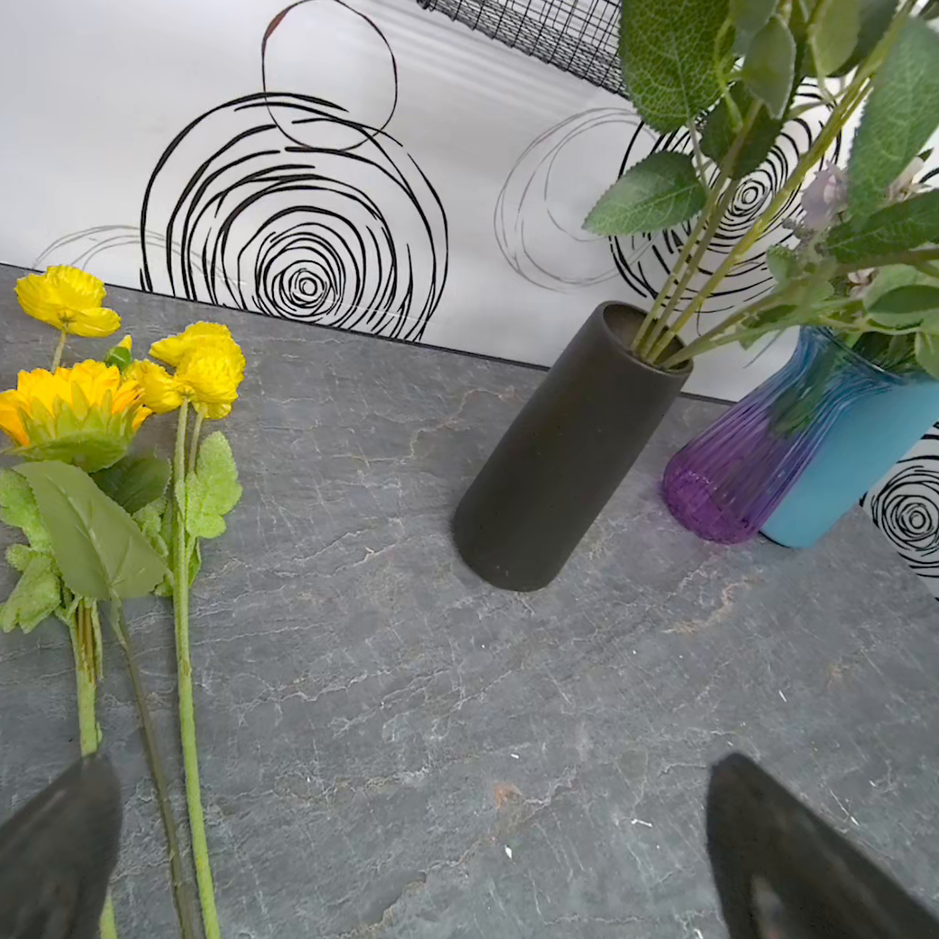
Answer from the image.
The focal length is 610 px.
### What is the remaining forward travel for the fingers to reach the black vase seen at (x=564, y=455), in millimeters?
283mm

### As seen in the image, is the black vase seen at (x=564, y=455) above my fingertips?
yes

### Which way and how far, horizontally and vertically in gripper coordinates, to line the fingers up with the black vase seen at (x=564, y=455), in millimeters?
right: 97mm, then down: 104mm

